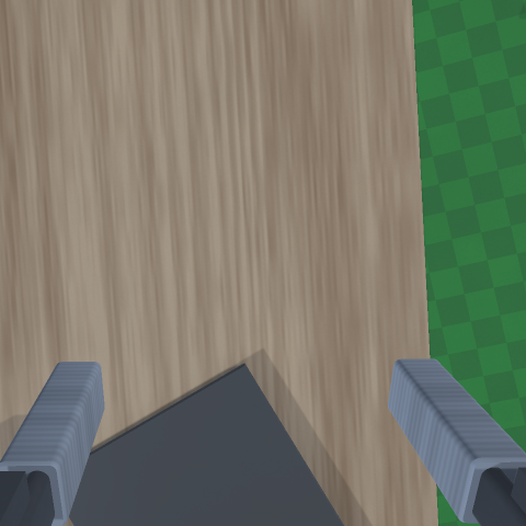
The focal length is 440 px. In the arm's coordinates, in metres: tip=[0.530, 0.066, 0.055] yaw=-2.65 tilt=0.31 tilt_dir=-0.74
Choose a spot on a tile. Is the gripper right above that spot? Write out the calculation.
Tile: pixel (204, 467)
Spot straight below the gripper: (248, 325)
Gap right in the picture ≈ -0.019 m
Gap up in the picture ≈ -0.059 m
Picture right, in the arm's axes = (cos(yaw), sin(yaw)) = (cos(-2.65), sin(-2.65)) = (-0.882, -0.472)
Picture up, in the arm's axes = (-sin(yaw), cos(yaw)) = (0.472, -0.882)
Move = gap right × picture right + gap up × picture up = -0.019 × (-0.882, -0.472) + (-0.059) × (0.472, -0.882) = (-0.011, 0.061) m
New position = tip + move = (0.530, 0.066) + (-0.011, 0.061) = (0.519, 0.127) m
Distance to move = √((-0.011)² + 0.061²) = 0.062 m
Lined up (within 0.02 m)? 0.062 ≥ 0.02, so no
